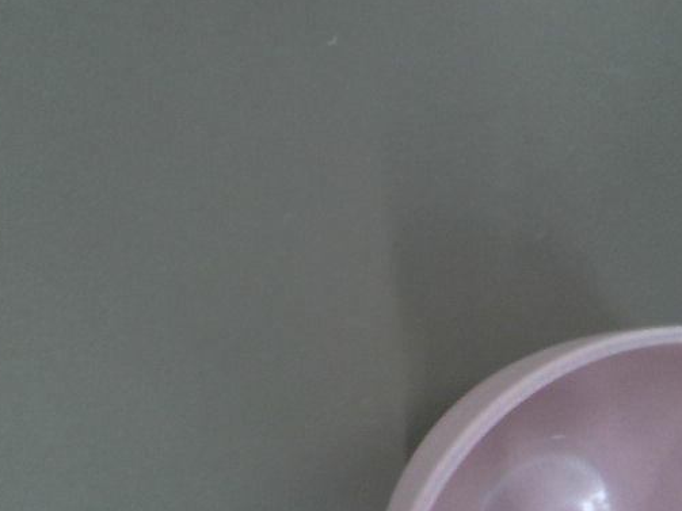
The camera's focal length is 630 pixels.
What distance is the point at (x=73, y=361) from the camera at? 167 mm
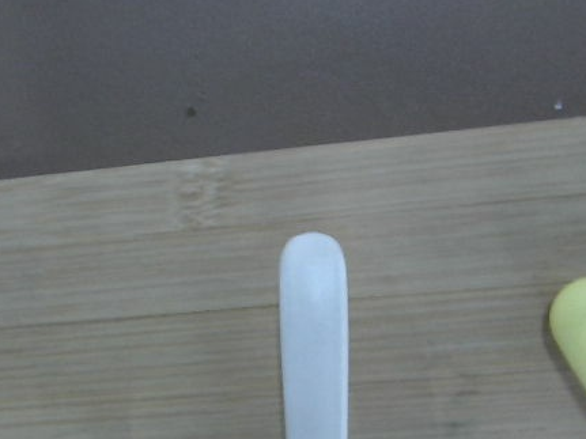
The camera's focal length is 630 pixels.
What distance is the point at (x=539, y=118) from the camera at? 183 mm
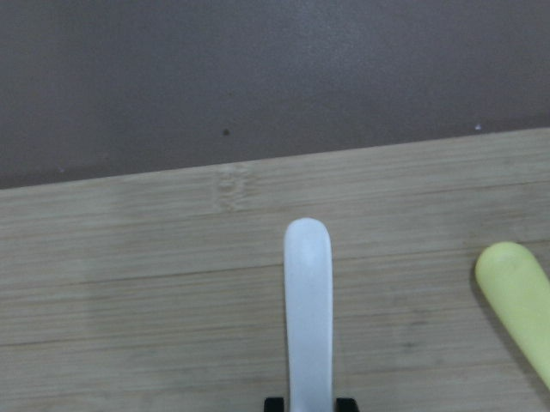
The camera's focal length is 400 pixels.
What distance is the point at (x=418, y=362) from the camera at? 151 mm
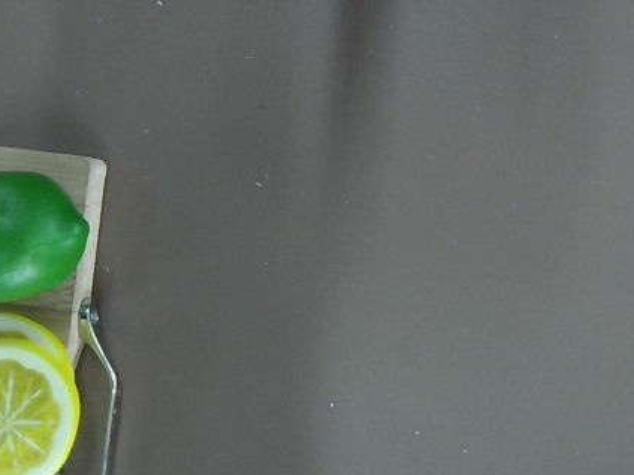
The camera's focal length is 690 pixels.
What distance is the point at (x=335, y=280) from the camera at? 308 mm
